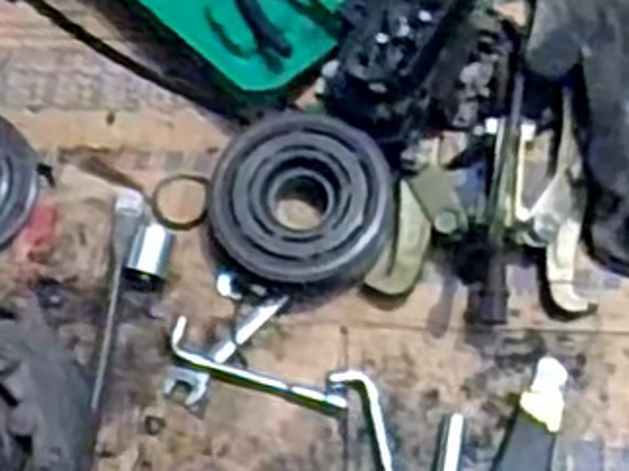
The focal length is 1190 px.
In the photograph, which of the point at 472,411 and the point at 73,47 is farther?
the point at 73,47

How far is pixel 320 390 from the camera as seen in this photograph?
0.727m

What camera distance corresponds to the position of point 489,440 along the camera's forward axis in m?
0.717

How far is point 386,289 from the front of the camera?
742 millimetres

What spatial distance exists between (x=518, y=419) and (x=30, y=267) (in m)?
0.324

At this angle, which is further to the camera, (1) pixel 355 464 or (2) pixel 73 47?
(2) pixel 73 47

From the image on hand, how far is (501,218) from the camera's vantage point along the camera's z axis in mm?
686

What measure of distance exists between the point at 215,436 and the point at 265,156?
0.176 metres

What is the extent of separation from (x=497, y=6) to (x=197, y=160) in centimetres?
23.0

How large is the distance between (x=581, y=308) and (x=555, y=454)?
91mm

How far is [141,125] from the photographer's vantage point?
31.58 inches

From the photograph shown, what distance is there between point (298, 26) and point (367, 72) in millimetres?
103

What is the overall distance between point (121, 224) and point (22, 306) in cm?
11.4

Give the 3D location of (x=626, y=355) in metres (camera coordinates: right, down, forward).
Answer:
(0.193, 0.074, 0.733)

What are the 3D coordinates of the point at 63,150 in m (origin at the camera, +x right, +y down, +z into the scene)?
(-0.166, -0.056, 0.793)

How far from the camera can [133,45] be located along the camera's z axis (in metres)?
0.817

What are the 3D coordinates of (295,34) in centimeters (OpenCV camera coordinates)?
(-1.3, -13.5, 81.1)

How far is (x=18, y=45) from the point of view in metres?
0.823

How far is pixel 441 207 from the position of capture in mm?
749

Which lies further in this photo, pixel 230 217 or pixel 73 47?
pixel 73 47

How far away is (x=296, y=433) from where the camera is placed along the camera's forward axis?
2.361ft
